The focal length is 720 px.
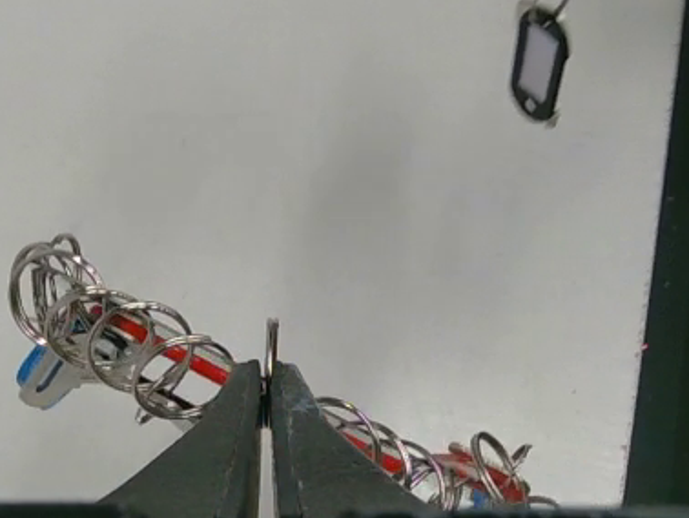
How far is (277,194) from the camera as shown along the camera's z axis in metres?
0.394

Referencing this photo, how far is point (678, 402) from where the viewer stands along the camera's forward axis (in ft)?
1.098

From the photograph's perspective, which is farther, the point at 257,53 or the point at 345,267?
the point at 257,53

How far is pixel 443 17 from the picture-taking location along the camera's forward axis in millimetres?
440

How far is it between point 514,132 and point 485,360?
0.131 m

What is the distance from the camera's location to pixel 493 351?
349mm

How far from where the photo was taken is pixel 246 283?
0.371 metres

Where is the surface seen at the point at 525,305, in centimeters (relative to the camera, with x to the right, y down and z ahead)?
(8.8, 2.3, 35.8)

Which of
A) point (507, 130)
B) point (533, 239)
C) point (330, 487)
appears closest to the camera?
point (330, 487)

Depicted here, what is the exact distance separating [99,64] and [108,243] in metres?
0.129

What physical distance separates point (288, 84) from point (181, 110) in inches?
2.58

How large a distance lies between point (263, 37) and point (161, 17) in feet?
0.234

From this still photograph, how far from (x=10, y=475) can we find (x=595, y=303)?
0.980ft

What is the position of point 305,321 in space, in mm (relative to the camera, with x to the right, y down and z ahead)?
(-20, 32, 360)

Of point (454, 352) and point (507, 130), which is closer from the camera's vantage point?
point (454, 352)

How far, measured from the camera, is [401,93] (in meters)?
0.418

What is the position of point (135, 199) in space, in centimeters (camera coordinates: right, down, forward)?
(-11.8, -3.4, 39.8)

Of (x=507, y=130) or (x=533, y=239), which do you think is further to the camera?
(x=507, y=130)

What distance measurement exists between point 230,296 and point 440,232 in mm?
113

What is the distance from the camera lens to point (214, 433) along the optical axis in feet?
0.329

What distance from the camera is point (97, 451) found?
337mm

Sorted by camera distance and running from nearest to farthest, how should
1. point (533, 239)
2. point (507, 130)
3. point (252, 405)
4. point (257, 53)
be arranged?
point (252, 405), point (533, 239), point (507, 130), point (257, 53)

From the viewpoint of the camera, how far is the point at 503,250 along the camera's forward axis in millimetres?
372
